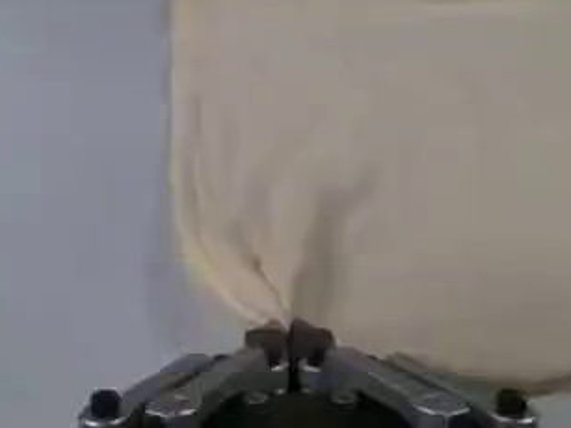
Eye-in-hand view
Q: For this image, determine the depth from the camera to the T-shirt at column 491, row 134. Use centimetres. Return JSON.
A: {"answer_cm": 40}
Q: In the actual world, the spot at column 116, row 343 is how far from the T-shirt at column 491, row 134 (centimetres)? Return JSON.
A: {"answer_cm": 27}
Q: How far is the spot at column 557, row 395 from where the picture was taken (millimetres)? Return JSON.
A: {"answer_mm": 254}
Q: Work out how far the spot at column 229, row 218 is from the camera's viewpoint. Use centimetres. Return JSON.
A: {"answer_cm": 32}
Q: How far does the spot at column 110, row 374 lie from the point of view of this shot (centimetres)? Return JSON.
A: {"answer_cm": 25}
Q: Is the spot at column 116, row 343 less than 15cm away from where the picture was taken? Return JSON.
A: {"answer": false}
